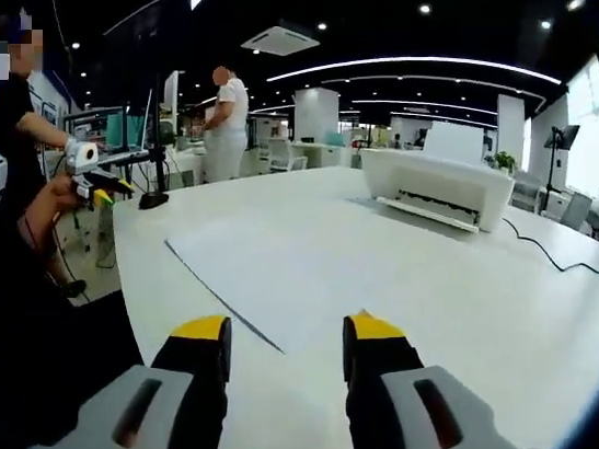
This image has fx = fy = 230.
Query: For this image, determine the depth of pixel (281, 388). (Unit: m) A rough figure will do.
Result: Approximately 0.14 metres.
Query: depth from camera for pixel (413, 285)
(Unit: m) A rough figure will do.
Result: That's 0.27 metres.
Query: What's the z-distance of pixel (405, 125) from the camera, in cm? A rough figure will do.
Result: Roughly 517 centimetres from the viewpoint.
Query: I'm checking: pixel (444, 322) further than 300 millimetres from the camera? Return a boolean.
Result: false
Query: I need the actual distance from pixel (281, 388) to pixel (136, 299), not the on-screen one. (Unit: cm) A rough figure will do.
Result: Around 20 centimetres.
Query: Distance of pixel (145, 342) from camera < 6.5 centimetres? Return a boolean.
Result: false
